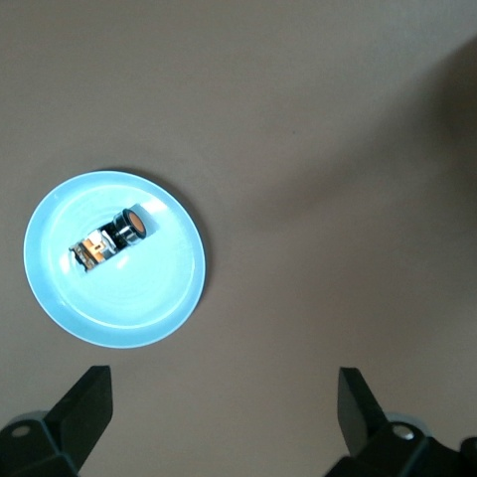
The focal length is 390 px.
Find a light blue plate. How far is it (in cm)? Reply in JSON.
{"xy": [130, 302], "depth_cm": 41.1}
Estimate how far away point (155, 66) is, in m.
0.364
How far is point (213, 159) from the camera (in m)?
0.382
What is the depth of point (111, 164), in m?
0.385
